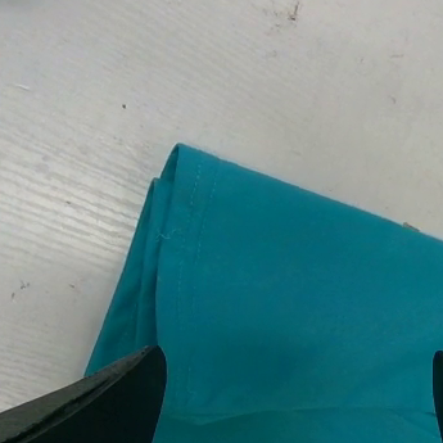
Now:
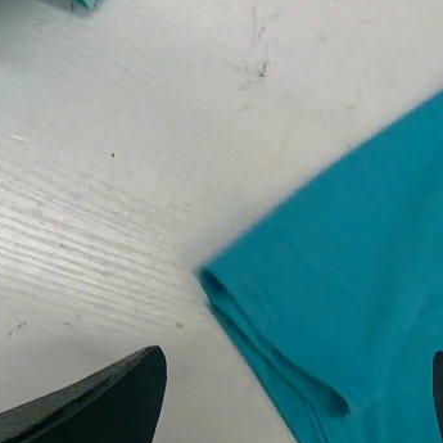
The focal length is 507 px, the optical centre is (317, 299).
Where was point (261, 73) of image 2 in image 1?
[292, 16]
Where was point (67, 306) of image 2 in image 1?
[72, 267]
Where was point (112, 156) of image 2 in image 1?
[123, 107]
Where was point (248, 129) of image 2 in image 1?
[275, 79]
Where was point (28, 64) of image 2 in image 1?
[35, 7]
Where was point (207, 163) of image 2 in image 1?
[228, 117]
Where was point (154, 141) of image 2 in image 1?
[170, 92]
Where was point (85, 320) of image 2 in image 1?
[91, 283]
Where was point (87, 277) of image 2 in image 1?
[95, 238]
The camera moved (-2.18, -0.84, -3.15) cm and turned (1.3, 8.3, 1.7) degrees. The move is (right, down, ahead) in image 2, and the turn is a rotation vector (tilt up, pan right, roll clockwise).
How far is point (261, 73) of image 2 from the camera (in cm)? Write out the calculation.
Match in image 1: (292, 16)
Lens distortion: small
Without the rotation = (292, 16) rotated by (-1.3, -8.3, -1.7) degrees = (210, 28)
Parallax in x = 210 - 261 = -51 px
Pixels from centre = 210 - 317 = -107 px
Depth = (focal length * move right - pixels from centre * move ahead) / parallax = (507 * (-2.18) - (-107) * (-3.15)) / (-51) = (-1105.26 - 337.05) / (-51) = -1442.31 / (-51) = 28.3 cm
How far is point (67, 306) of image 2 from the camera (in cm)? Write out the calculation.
Match in image 1: (72, 267)
Lens distortion: small
Without the rotation = (72, 267) rotated by (-1.3, -8.3, -1.7) degrees = (-27, 285)
Parallax in x = -27 - 67 = -94 px
Pixels from centre = -27 - 317 = -344 px
Depth = (focal length * move right - pixels from centre * move ahead) / parallax = (507 * (-2.18) - (-344) * (-3.15)) / (-94) = (-1105.26 - 1083.6) / (-94) = -2188.86 / (-94) = 23.3 cm
